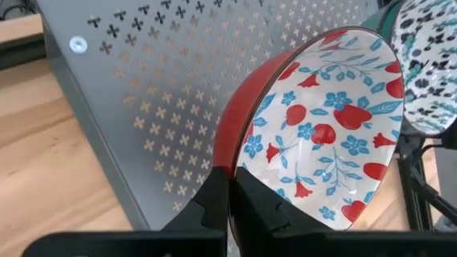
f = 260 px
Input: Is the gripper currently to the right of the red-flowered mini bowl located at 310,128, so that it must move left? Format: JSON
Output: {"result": false}
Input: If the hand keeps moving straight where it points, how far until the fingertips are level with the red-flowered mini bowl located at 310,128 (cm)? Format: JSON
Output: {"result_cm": 6}
